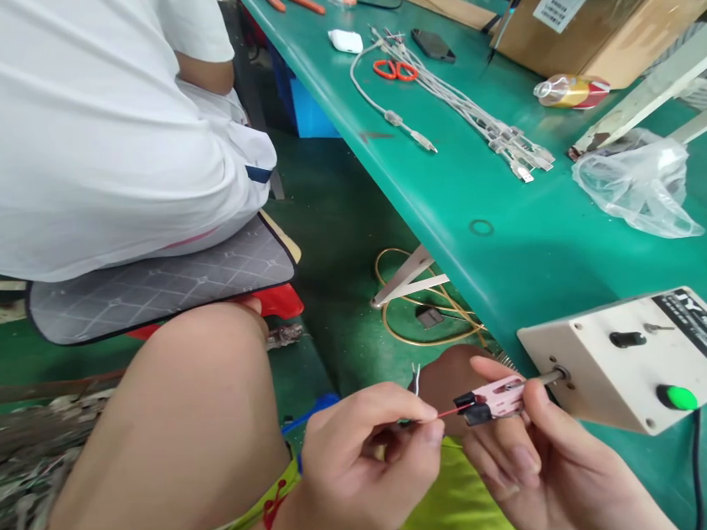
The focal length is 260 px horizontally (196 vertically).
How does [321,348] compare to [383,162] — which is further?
[321,348]

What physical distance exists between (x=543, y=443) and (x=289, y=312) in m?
0.881

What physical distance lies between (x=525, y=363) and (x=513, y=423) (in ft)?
0.252

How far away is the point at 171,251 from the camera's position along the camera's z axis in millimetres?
469

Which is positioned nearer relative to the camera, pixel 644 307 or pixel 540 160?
pixel 644 307

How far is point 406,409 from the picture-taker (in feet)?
0.459

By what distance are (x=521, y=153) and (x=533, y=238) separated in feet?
0.692

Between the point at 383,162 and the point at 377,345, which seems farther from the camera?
the point at 377,345

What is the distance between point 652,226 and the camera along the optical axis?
0.985 ft

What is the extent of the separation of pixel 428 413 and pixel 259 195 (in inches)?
20.04

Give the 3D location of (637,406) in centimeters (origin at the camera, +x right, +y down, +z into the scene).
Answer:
(17.2, 11.5, 13.1)

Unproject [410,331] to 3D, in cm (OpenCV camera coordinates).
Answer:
(22.5, 34.4, 98.9)

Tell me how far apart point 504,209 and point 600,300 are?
0.175 metres

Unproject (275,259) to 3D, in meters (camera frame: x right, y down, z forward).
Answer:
(-0.143, -0.013, 0.529)

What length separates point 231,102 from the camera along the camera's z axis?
0.528m

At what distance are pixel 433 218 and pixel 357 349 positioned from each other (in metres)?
0.812

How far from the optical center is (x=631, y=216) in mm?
315

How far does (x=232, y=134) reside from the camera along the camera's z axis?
454 millimetres

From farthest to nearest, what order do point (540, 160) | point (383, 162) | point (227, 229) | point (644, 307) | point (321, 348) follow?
1. point (321, 348)
2. point (227, 229)
3. point (540, 160)
4. point (383, 162)
5. point (644, 307)

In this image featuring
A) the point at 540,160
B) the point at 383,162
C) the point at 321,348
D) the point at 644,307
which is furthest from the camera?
the point at 321,348

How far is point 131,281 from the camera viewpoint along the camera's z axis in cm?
49.2

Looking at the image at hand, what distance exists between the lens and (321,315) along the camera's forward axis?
1.020 metres

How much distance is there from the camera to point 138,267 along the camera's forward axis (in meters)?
0.507
